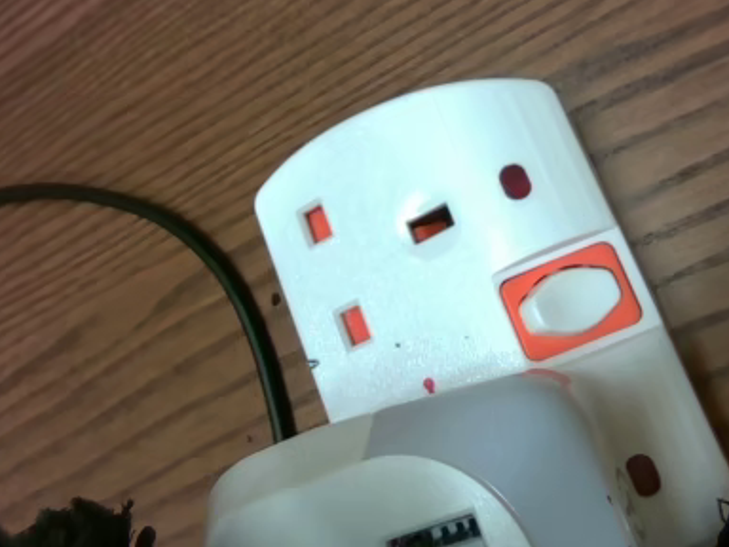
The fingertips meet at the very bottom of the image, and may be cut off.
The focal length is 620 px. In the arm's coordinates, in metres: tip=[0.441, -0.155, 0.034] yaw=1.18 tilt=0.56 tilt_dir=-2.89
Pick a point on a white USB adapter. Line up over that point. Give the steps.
White USB adapter: pixel (450, 525)
Spot straight below the gripper: (423, 537)
Offset right in the picture ≈ 0.010 m
Offset up in the picture ≈ 0.008 m
Picture right, in the arm's axes = (cos(yaw), sin(yaw)) = (cos(1.18), sin(1.18)) = (0.381, 0.925)
Picture up, in the arm's axes = (-sin(yaw), cos(yaw)) = (-0.925, 0.381)
Move = offset right × picture right + offset up × picture up = 0.010 × (0.381, 0.925) + 0.008 × (-0.925, 0.381) = (-0.004, 0.012) m
Target = tip + move = (0.441, -0.155) + (-0.004, 0.012) = (0.437, -0.143) m
Length of the move = √((-0.004)² + 0.012²) = 0.013 m
Lined up to begin with (within 0.02 m)? 0.013 < 0.02, so yes
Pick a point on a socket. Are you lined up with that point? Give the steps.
Socket: pixel (431, 257)
Spot straight below the gripper: (423, 537)
Offset right in the picture ≈ -0.006 m
Offset up in the picture ≈ 0.045 m
Picture right, in the arm's axes = (cos(yaw), sin(yaw)) = (cos(1.18), sin(1.18)) = (0.381, 0.925)
Picture up, in the arm's axes = (-sin(yaw), cos(yaw)) = (-0.925, 0.381)
Move = offset right × picture right + offset up × picture up = -0.006 × (0.381, 0.925) + 0.045 × (-0.925, 0.381) = (-0.044, 0.012) m
Target = tip + move = (0.441, -0.155) + (-0.044, 0.012) = (0.397, -0.143) m
Length of the move = √((-0.044)² + 0.012²) = 0.046 m
Lined up (within 0.02 m)? 0.046 ≥ 0.02, so no
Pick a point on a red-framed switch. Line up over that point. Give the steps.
Red-framed switch: pixel (568, 302)
Spot straight below the gripper: (423, 537)
Offset right in the picture ≈ 0.018 m
Offset up in the picture ≈ 0.037 m
Picture right, in the arm's axes = (cos(yaw), sin(yaw)) = (cos(1.18), sin(1.18)) = (0.381, 0.925)
Picture up, in the arm's axes = (-sin(yaw), cos(yaw)) = (-0.925, 0.381)
Move = offset right × picture right + offset up × picture up = 0.018 × (0.381, 0.925) + 0.037 × (-0.925, 0.381) = (-0.027, 0.031) m
Target = tip + move = (0.441, -0.155) + (-0.027, 0.031) = (0.414, -0.124) m
Length of the move = √((-0.027)² + 0.031²) = 0.041 m
Lined up to begin with (within 0.02 m)? 0.041 ≥ 0.02, so no
